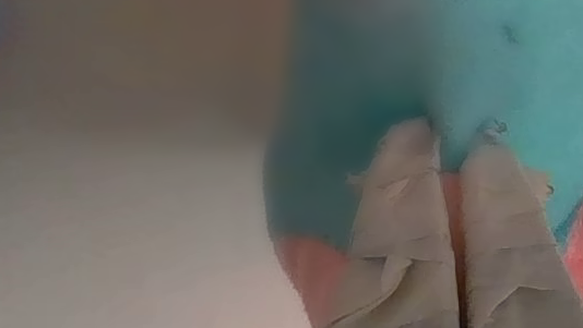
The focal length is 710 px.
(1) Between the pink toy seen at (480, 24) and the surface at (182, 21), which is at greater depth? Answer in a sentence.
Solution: The surface at (182, 21) is further.
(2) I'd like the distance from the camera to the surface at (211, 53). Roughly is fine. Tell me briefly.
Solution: About 9 in.
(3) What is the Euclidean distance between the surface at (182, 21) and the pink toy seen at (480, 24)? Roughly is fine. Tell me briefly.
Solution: Close to 5 in.
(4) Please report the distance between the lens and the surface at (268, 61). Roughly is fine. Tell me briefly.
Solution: 10 in.
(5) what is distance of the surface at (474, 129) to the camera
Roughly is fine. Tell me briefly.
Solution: Roughly 6 in.
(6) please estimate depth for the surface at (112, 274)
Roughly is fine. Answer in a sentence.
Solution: I'd say 8 in.
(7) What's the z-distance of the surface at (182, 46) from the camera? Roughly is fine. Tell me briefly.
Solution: Roughly 9 in.
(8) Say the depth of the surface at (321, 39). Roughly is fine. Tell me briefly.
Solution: Approximately 6 in.
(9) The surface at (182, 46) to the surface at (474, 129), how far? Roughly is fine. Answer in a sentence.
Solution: The distance is about 5 in.
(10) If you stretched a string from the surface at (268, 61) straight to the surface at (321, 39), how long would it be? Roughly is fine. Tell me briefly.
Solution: Somewhere around 3 in.
